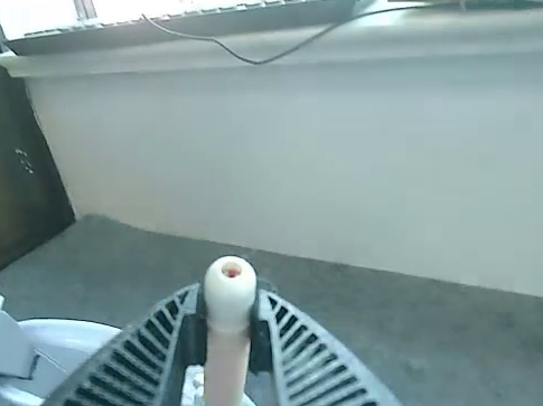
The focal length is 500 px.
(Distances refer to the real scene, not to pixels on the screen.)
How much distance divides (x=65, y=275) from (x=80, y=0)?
43.9cm

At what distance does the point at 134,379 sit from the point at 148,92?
0.568 meters

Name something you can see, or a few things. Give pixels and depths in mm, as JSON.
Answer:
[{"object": "slim cream-white pen", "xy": [231, 285], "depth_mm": 121}]

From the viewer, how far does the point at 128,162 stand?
0.704 meters

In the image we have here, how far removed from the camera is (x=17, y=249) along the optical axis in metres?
0.792

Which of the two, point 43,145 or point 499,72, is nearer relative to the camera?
point 499,72

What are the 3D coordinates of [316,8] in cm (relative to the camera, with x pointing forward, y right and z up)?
(44.4, 3.9, 17.0)

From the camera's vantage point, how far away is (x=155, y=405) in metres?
0.090

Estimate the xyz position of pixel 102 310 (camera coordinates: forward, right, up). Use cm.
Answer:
(57.5, -19.4, -12.3)

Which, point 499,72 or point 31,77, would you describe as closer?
point 499,72

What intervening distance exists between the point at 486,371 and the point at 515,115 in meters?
0.220

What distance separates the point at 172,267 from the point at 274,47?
1.001 feet

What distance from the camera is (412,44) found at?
1.419 feet

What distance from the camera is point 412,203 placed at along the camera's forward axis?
0.530 metres

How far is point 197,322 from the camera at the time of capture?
0.120 metres

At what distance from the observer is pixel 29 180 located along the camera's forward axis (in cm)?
79.5

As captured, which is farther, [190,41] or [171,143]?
[171,143]

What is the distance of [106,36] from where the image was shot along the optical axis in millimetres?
559
